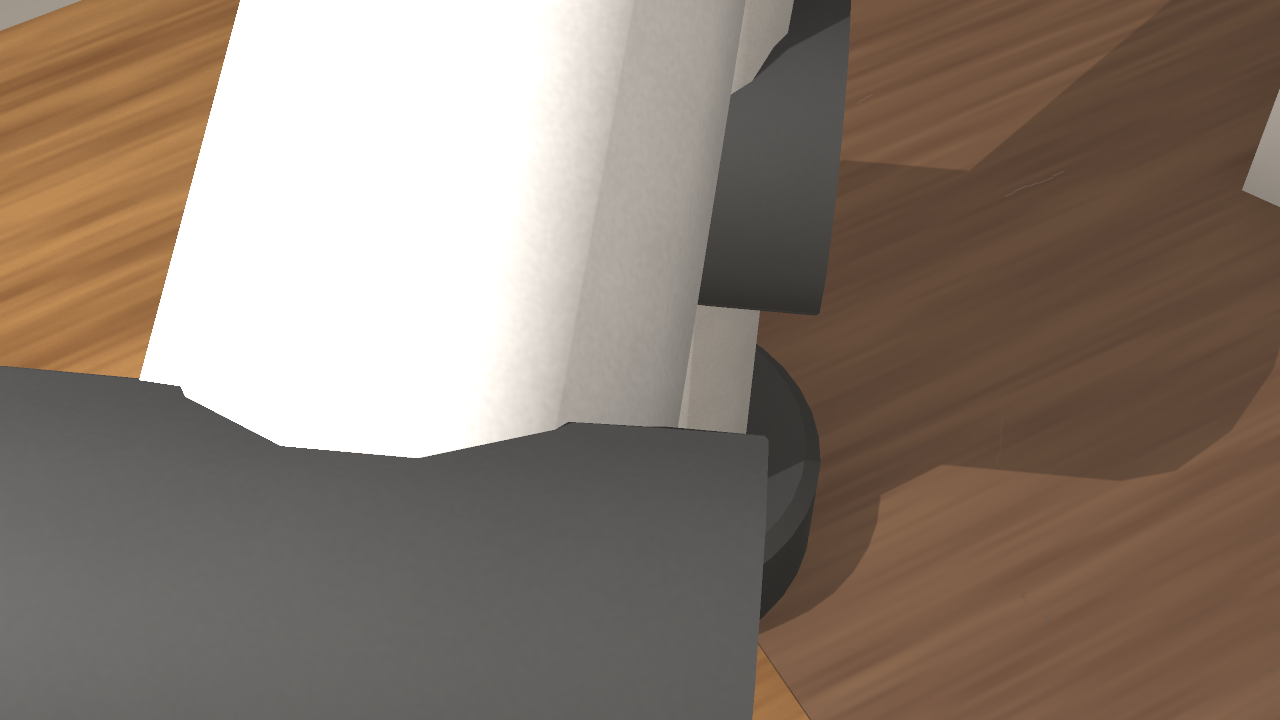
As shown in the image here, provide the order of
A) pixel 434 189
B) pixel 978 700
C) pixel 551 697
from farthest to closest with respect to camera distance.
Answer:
pixel 978 700, pixel 434 189, pixel 551 697

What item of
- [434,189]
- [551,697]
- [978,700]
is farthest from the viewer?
[978,700]

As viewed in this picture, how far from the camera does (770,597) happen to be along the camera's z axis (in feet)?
1.669

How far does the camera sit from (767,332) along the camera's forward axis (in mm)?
575

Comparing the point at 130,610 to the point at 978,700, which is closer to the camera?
the point at 130,610

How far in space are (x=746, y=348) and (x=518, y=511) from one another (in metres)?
0.293

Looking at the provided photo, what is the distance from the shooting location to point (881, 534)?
1.752 ft

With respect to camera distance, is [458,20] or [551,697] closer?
[551,697]

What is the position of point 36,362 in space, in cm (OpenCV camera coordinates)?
(-16.5, 0.1, 56.3)

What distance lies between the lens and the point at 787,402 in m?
0.516

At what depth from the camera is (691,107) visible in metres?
0.206

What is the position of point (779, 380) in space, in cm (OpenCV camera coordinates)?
(3.5, 0.5, 52.0)

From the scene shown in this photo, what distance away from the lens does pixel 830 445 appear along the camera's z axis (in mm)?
551

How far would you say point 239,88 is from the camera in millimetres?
202

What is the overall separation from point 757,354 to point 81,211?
21.0 centimetres

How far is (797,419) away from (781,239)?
12.2 centimetres

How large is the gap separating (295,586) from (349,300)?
0.029 meters

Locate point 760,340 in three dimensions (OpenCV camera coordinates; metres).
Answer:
(0.034, -0.005, 0.573)

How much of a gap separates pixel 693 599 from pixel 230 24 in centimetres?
51.7

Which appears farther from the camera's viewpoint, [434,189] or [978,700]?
[978,700]

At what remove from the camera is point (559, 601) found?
0.165 m

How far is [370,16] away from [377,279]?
28mm

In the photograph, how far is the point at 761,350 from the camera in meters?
0.529
